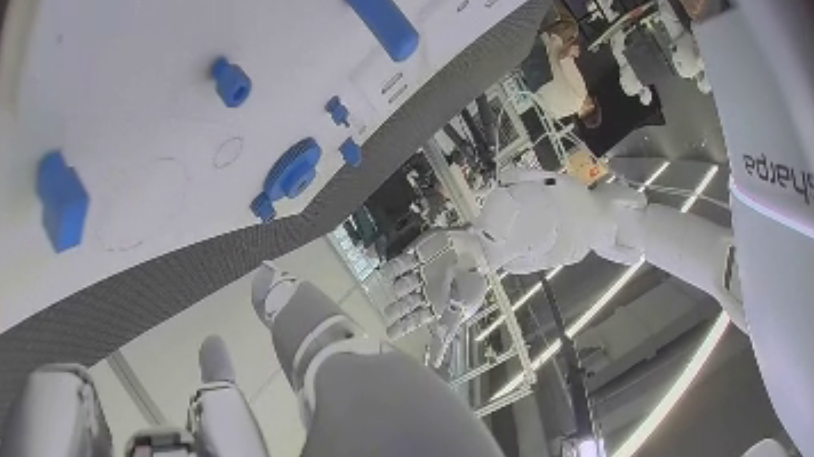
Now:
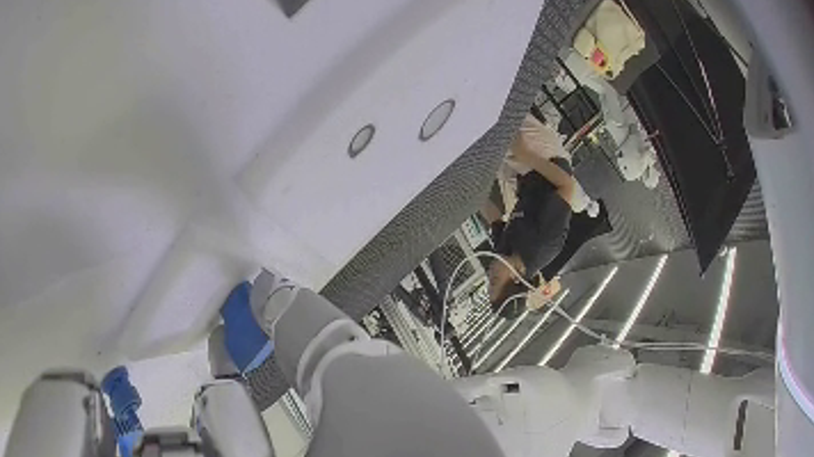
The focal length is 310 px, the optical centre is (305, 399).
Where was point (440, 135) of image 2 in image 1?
[494, 6]
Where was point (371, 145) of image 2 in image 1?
[466, 7]
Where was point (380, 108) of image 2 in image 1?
out of view
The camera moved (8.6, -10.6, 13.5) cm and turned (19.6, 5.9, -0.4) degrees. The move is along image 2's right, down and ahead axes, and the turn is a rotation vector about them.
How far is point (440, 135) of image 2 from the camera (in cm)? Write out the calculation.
Same point in image 1: (494, 6)
Lens distortion: too large to triangulate
Estimated depth ≈ 13.3 cm
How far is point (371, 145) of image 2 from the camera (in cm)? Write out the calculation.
Same point in image 1: (466, 7)
Lens distortion: too large to triangulate
Estimated depth ≈ 10.5 cm
